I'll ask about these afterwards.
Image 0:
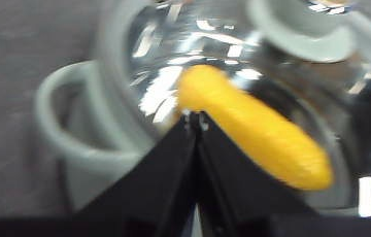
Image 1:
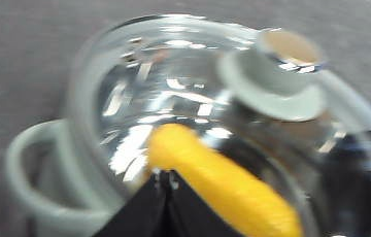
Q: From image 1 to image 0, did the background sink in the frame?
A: no
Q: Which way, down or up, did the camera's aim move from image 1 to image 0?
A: down
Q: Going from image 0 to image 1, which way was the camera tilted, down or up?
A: up
